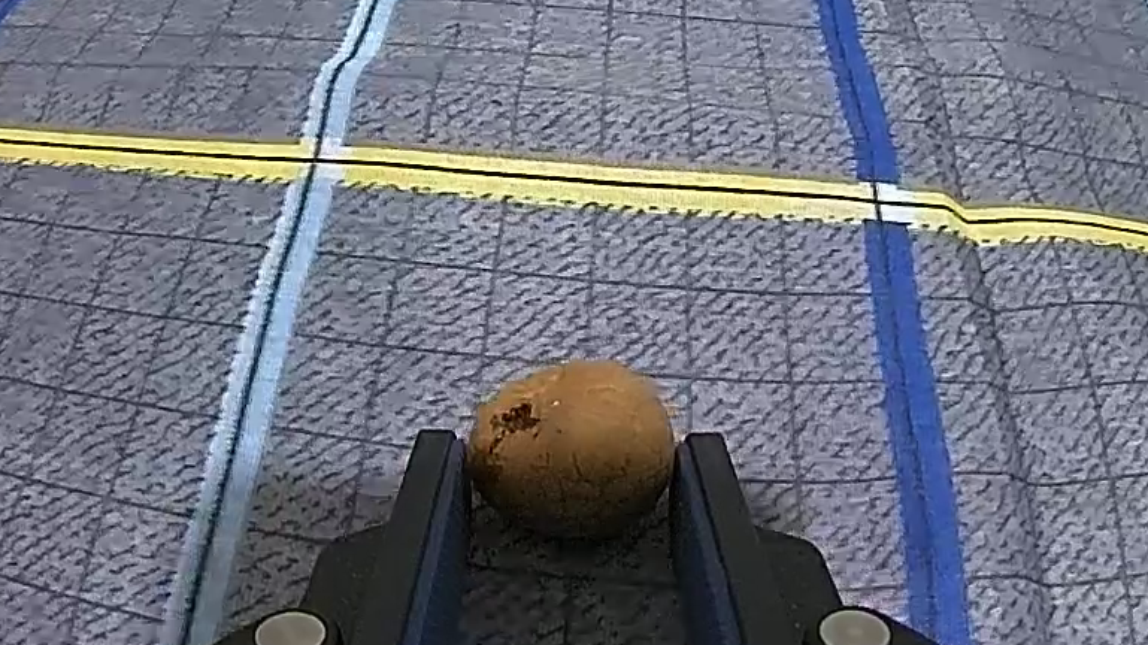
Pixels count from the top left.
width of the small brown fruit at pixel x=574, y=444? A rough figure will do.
I'd say 0.03 m.
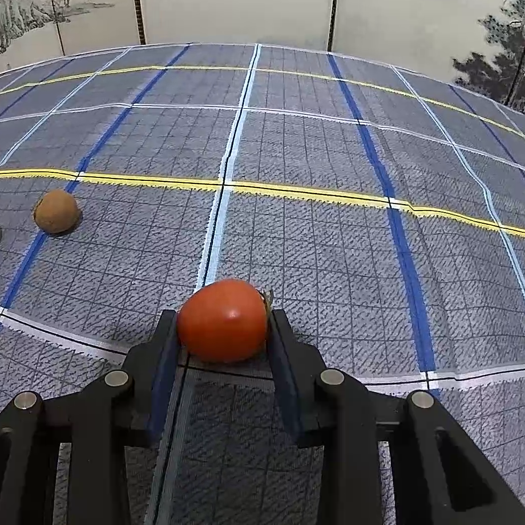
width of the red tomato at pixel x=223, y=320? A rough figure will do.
I'd say 0.03 m.
